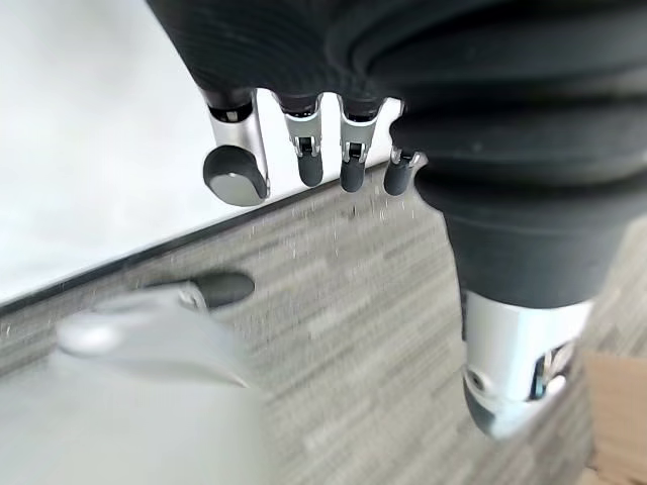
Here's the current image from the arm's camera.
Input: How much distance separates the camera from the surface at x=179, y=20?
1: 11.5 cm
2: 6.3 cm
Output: 2
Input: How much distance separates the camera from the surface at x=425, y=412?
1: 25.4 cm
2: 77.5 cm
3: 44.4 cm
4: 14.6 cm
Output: 2
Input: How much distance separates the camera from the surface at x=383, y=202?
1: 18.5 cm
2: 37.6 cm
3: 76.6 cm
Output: 3
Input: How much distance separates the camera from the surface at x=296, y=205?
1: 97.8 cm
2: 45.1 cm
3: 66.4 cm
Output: 3
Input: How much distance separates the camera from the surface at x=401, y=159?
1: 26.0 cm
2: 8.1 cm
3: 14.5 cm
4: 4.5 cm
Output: 3
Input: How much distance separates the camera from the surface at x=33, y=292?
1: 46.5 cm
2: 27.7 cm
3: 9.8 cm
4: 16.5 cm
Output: 1
